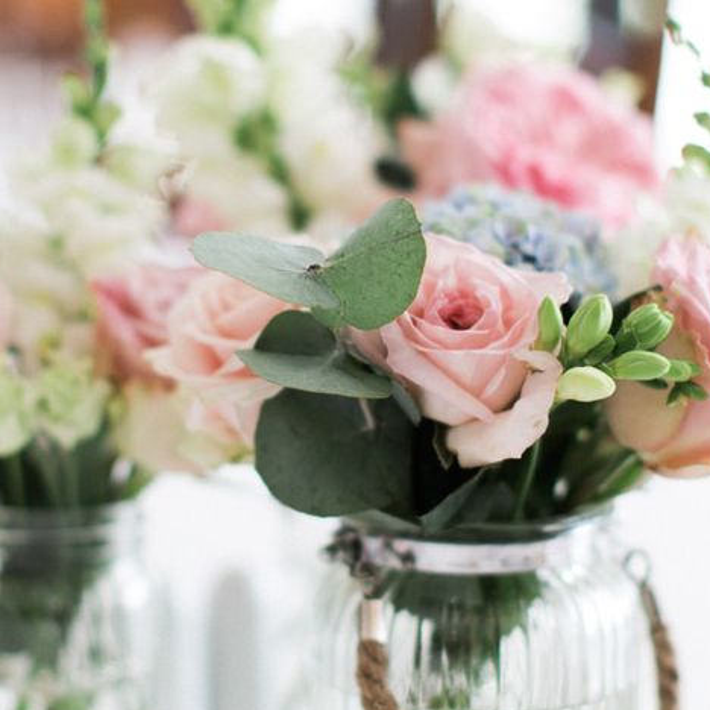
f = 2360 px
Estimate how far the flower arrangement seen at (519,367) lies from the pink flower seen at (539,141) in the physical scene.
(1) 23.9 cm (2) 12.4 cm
1
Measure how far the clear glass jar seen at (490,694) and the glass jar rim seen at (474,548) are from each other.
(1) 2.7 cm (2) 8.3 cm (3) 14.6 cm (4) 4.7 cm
4
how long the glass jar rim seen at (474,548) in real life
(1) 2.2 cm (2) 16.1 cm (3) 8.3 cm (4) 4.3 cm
3
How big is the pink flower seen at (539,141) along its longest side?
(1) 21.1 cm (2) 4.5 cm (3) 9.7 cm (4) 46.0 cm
3
